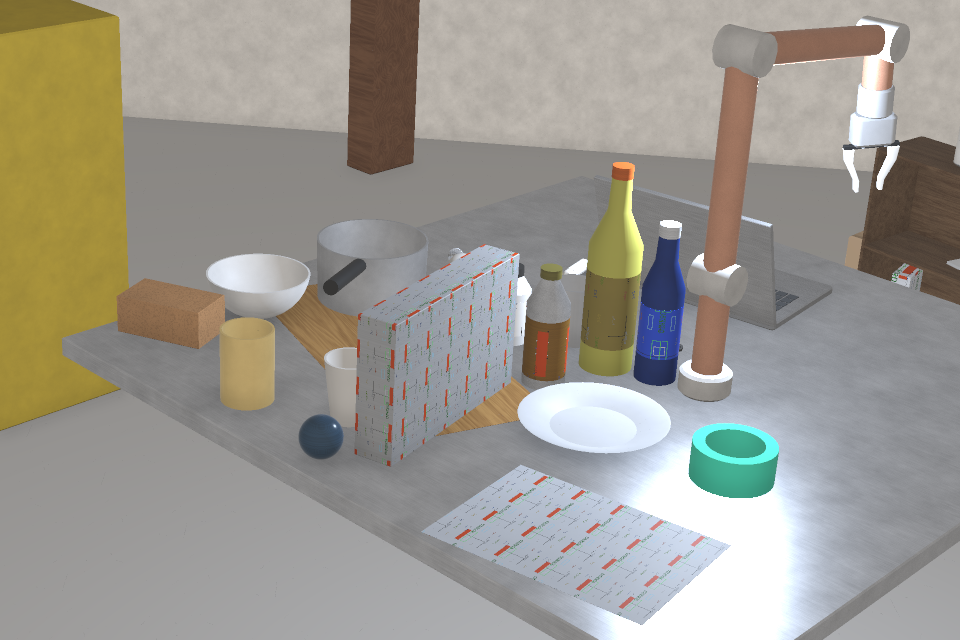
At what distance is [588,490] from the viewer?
2017 millimetres

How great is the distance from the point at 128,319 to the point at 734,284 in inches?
33.90

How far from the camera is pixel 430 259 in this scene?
268.5 centimetres

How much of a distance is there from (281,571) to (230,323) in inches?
39.42

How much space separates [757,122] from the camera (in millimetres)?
5415

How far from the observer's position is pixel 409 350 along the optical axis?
2.01 metres

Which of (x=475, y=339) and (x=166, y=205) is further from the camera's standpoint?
(x=166, y=205)

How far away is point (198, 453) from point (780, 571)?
6.037 feet

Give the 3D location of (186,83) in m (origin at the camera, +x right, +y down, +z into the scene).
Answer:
(-0.986, -0.794, 5.503)

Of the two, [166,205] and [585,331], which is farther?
[166,205]

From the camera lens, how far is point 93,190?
3.47 metres

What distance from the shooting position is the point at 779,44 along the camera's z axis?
2.11 m

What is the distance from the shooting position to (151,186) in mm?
4944

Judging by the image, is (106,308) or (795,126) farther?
(795,126)

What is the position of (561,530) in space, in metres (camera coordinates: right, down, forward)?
(0.096, 0.248, 1.927)

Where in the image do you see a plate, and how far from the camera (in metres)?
(594, 417), 2.189 metres

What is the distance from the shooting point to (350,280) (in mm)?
2332

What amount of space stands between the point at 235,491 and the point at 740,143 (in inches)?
61.77
